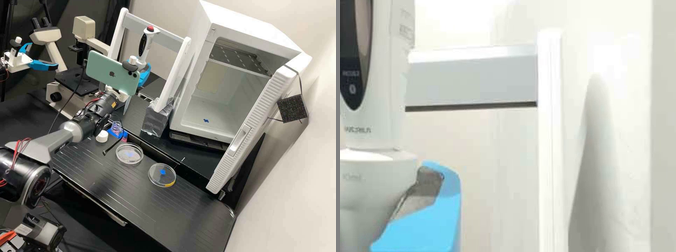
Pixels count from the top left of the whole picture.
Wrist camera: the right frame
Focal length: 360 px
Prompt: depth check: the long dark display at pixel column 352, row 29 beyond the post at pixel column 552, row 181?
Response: nope

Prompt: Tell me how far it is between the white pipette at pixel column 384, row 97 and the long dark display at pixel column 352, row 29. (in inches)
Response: ~0.8 inches

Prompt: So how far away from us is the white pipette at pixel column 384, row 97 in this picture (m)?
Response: ~0.108 metres

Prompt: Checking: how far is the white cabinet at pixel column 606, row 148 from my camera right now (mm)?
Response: ~299 millimetres

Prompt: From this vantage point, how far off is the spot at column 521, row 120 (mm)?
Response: ~458 millimetres

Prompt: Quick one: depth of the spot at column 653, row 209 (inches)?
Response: ~10.2 inches

